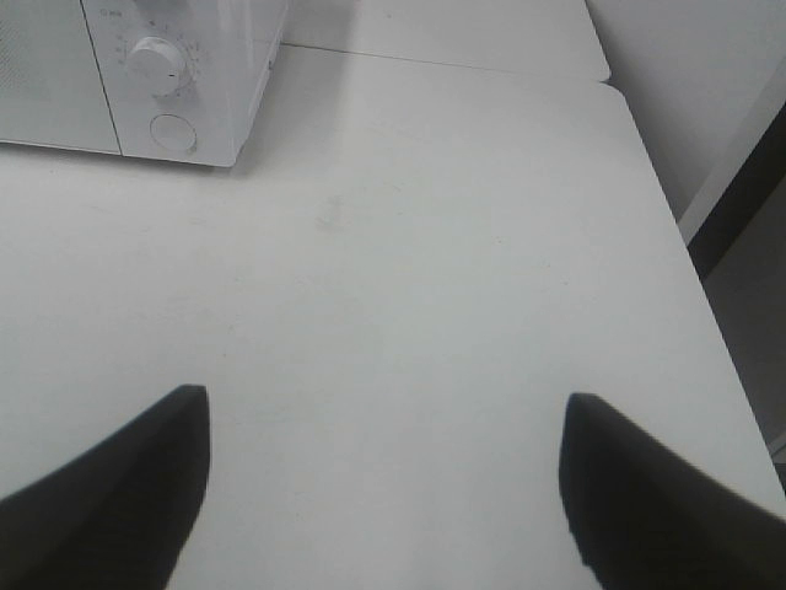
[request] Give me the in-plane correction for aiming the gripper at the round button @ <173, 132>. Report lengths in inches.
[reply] left: 6.5; up: 0.1
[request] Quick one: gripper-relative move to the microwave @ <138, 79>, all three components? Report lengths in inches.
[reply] left: 6.8; up: 1.7; forward: 14.1
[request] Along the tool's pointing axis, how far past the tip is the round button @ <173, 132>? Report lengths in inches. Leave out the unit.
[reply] 15.5
